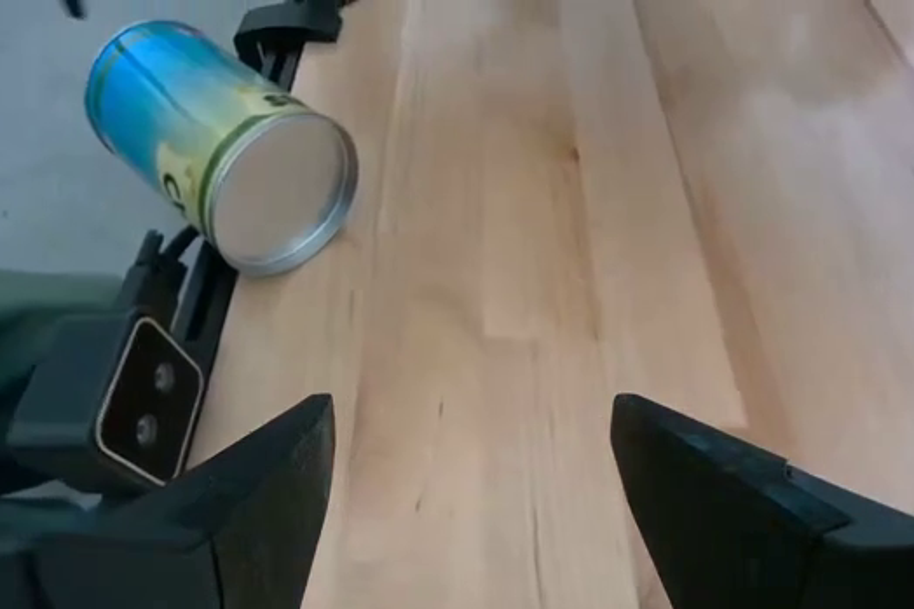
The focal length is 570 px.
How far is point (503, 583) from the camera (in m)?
0.172
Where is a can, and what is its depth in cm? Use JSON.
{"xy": [248, 159], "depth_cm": 19.8}
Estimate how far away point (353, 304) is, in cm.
23.0
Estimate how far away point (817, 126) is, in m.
0.279
